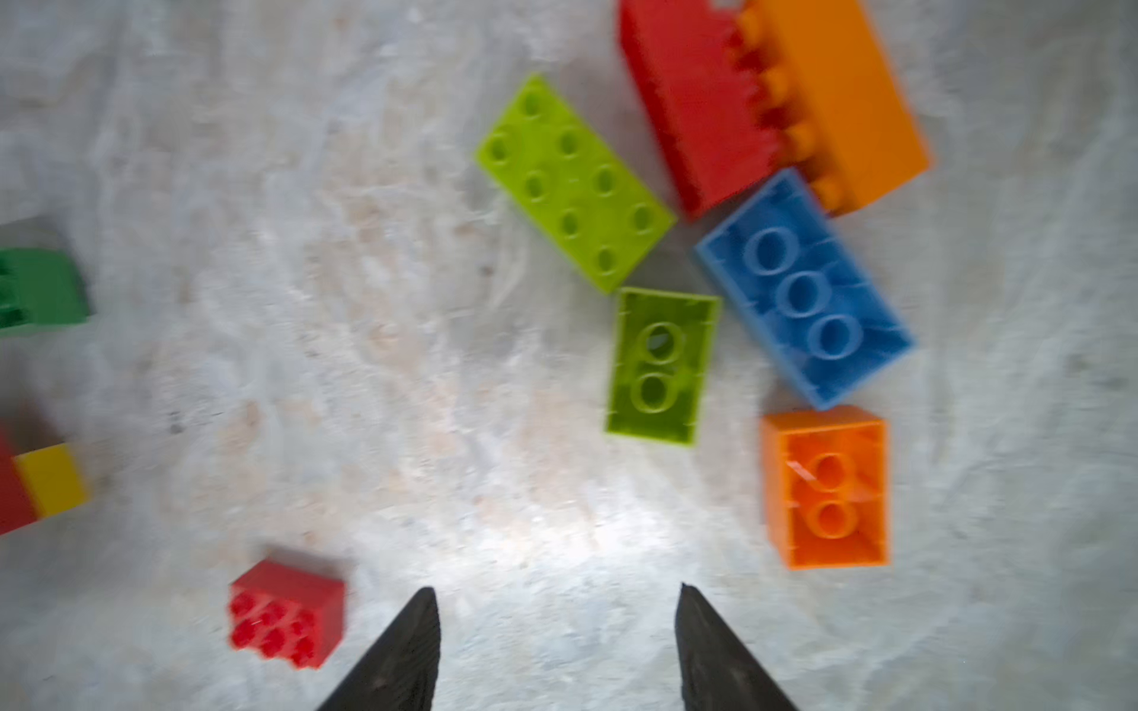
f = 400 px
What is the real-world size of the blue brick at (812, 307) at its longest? 6.4 centimeters
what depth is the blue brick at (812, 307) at 12.4 centimeters
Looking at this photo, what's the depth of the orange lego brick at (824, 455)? 13.4 centimeters
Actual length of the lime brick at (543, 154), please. 6.4 centimeters
